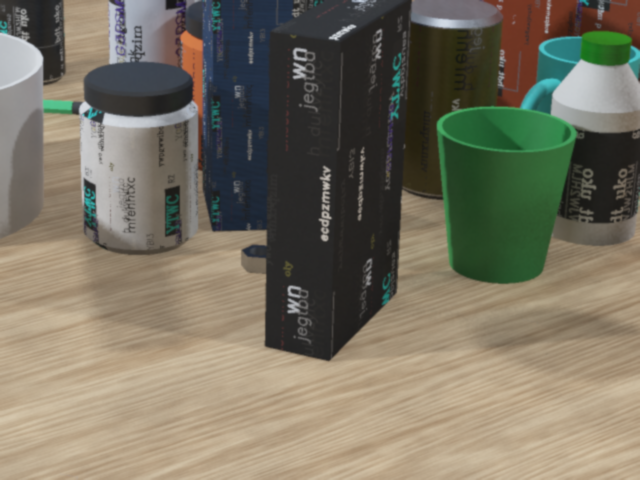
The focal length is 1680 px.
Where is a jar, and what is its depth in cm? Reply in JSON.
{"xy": [139, 157], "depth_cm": 97.6}
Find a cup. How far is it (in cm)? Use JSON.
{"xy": [502, 189], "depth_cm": 95.0}
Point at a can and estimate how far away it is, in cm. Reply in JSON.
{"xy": [446, 79], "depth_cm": 106.8}
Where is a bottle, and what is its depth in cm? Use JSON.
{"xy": [600, 144], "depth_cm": 101.4}
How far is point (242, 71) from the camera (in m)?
1.005
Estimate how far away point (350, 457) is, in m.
0.792
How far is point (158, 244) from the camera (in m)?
1.000
